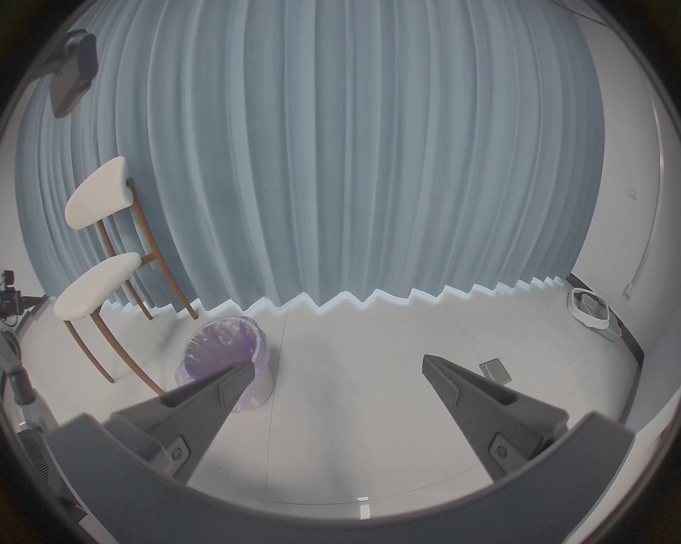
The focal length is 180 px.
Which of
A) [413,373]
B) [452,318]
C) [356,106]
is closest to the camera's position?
[356,106]

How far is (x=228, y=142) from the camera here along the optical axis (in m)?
0.510

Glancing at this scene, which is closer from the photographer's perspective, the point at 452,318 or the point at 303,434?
the point at 303,434

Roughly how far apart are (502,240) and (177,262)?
1.616 m

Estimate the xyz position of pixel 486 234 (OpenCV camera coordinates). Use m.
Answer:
(0.704, -0.180, 0.719)

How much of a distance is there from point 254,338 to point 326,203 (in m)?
0.497

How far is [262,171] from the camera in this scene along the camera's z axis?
0.540m

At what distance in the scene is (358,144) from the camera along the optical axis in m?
0.553

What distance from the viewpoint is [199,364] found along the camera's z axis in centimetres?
38.0

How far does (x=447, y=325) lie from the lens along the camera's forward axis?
74.6 centimetres

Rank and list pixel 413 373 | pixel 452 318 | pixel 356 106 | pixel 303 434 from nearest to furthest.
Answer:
pixel 303 434 < pixel 356 106 < pixel 413 373 < pixel 452 318

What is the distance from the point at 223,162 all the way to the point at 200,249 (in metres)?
0.388

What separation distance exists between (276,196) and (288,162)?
0.433 ft

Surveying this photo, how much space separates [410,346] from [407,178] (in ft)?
2.124

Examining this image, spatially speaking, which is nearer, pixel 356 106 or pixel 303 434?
pixel 303 434

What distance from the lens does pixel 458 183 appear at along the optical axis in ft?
1.983

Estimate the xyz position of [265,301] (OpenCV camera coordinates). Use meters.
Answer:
(-0.385, 0.148, 0.916)

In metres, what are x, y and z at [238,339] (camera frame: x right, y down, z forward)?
(-0.293, 0.195, 0.477)

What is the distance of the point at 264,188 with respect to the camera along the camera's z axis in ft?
1.877

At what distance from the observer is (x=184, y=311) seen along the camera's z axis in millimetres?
815

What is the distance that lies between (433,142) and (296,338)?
35.48 inches

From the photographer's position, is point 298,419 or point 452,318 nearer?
point 298,419

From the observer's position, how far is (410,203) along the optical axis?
25.54 inches
